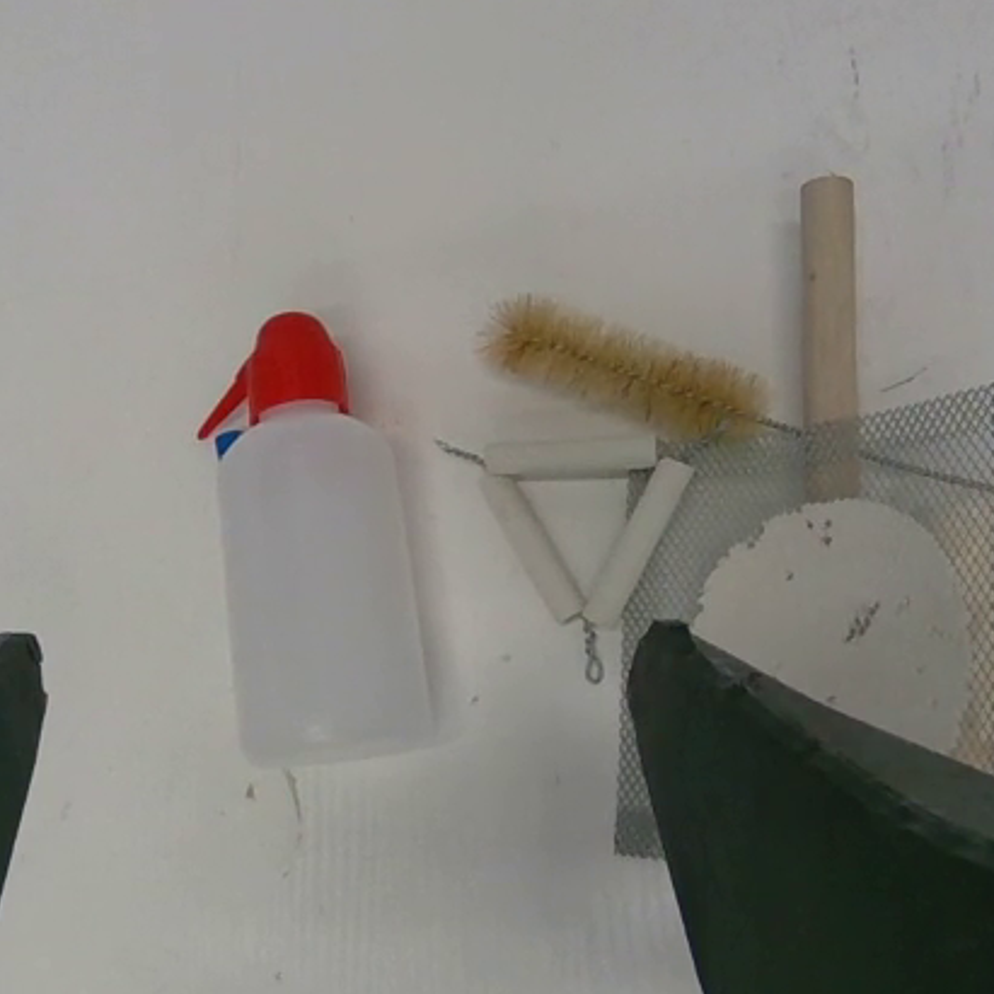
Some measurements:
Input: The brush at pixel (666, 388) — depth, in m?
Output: Around 0.32 m.
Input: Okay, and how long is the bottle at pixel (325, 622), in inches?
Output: Around 6 in.
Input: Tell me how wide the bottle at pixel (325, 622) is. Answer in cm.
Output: Around 6 cm.
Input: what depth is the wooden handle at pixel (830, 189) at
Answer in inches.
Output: Around 12 in.
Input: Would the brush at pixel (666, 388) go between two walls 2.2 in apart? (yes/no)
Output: Yes.
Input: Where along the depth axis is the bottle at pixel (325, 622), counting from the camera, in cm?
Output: Around 31 cm.
